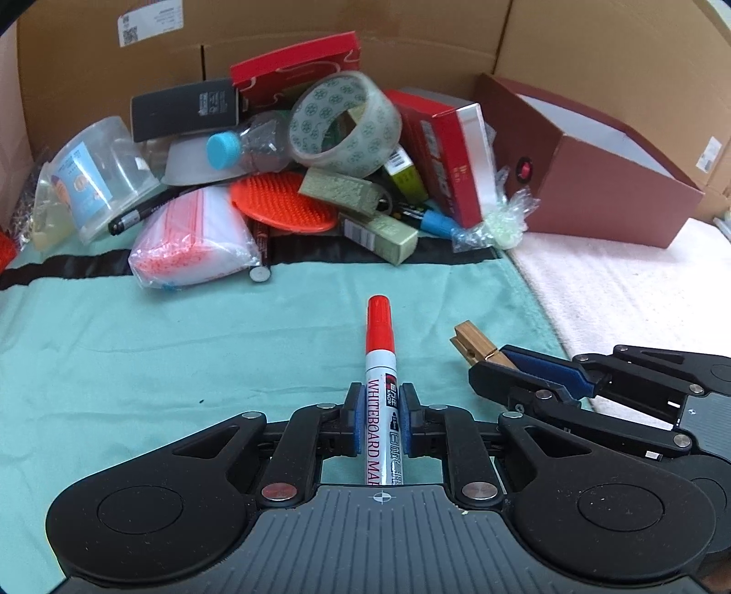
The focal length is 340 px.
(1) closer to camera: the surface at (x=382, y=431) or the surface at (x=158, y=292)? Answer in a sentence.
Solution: Between the surface at (x=382, y=431) and the surface at (x=158, y=292), the one more in the foreground is the surface at (x=382, y=431).
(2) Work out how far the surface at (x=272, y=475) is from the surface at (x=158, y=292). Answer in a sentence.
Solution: The real-world distance between the surface at (x=272, y=475) and the surface at (x=158, y=292) is approximately 7.7 in.
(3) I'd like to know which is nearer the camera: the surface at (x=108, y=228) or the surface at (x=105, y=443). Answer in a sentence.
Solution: In this photo, of the surface at (x=108, y=228) and the surface at (x=105, y=443), the one closer to the camera is the surface at (x=105, y=443).
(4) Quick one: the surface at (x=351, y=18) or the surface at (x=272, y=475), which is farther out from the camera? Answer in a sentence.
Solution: Of the surface at (x=272, y=475) and the surface at (x=351, y=18), the one with the larger depth is the surface at (x=351, y=18).
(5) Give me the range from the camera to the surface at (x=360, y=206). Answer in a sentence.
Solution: The z-distance from the camera to the surface at (x=360, y=206) is 8.9 in.
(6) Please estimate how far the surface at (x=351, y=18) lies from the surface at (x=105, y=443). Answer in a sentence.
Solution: Between the surface at (x=351, y=18) and the surface at (x=105, y=443), the distance is 15.7 in.
